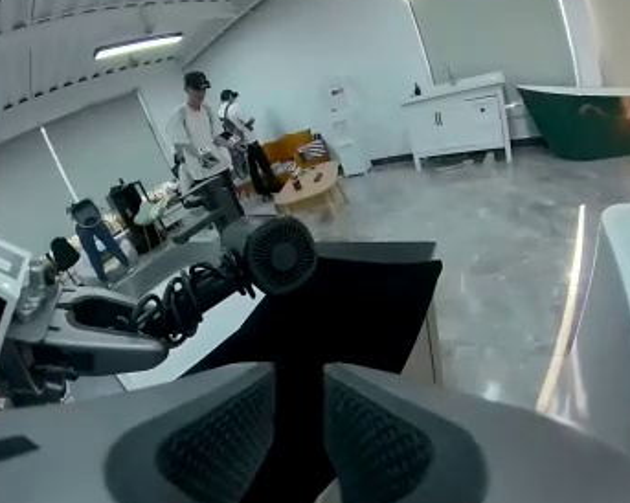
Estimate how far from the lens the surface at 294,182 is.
Along the camera's viewing axis, the surface at 294,182 is 7.0ft out.
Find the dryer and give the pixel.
265,259
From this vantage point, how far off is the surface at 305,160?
The surface at 305,160 lies at roughly 11.6ft from the camera.
